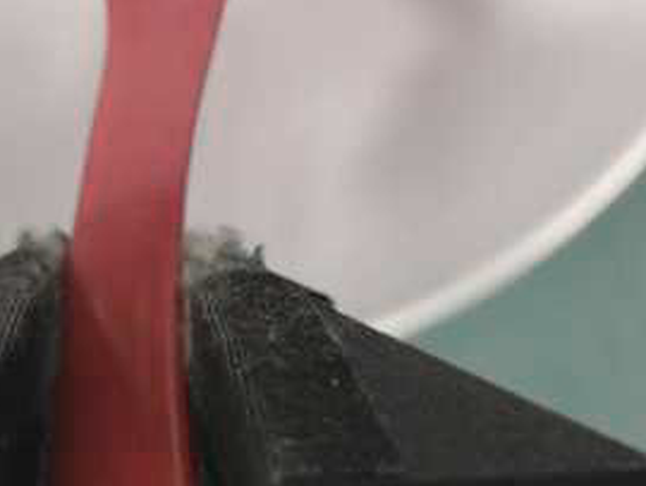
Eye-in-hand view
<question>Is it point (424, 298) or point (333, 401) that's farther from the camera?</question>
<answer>point (424, 298)</answer>
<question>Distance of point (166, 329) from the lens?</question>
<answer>approximately 15.4 centimeters</answer>
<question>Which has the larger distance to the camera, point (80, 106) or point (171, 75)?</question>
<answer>point (80, 106)</answer>
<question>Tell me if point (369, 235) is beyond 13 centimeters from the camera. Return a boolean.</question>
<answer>true</answer>
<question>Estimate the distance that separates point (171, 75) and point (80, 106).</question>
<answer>approximately 6.2 centimeters</answer>
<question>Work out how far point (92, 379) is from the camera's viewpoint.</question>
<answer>approximately 15.3 centimeters</answer>
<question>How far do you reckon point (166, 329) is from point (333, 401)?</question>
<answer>approximately 5.5 centimeters</answer>
